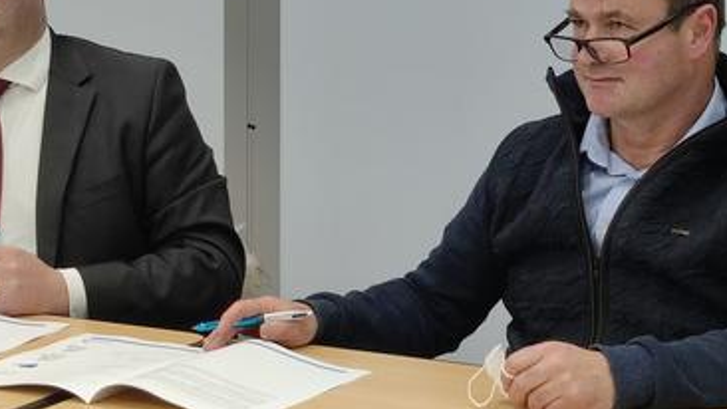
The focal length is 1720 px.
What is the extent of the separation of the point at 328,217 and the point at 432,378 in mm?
2528

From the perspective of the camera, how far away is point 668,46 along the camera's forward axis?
2.27m

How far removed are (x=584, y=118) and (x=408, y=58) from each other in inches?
80.8

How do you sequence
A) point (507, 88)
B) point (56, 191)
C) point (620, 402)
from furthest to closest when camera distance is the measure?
point (507, 88) → point (56, 191) → point (620, 402)

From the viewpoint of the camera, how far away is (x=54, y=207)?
272cm

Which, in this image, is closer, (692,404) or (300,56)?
(692,404)

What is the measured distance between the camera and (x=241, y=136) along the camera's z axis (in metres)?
4.69

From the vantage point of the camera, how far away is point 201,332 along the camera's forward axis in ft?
7.66

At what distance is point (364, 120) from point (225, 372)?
2498 millimetres

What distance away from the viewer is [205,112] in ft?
15.5

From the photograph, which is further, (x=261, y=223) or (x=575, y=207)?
(x=261, y=223)

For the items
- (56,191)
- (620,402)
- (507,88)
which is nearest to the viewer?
(620,402)

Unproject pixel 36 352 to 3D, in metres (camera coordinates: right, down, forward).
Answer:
(-0.42, 0.19, 2.22)

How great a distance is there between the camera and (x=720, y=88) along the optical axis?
237cm

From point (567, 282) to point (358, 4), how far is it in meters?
2.21

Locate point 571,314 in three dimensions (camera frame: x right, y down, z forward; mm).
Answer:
(287, 152, 2382)

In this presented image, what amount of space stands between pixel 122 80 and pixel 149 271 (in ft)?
1.15

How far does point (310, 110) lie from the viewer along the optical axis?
4.60m

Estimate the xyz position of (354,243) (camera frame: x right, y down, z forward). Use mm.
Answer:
(-24, 104, 4620)

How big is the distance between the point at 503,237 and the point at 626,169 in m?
0.20

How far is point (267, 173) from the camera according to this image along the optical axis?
4.69 metres

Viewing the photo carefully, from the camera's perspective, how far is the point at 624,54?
2.26m
